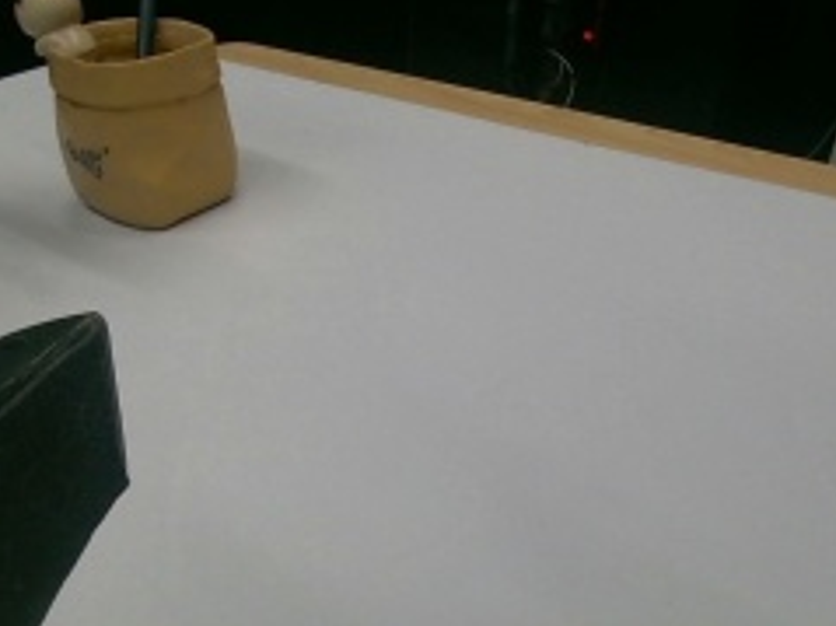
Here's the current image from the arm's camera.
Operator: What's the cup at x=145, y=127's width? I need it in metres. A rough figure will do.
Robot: Around 0.08 m across.
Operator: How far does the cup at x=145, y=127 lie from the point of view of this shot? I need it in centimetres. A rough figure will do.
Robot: Somewhere near 32 cm.
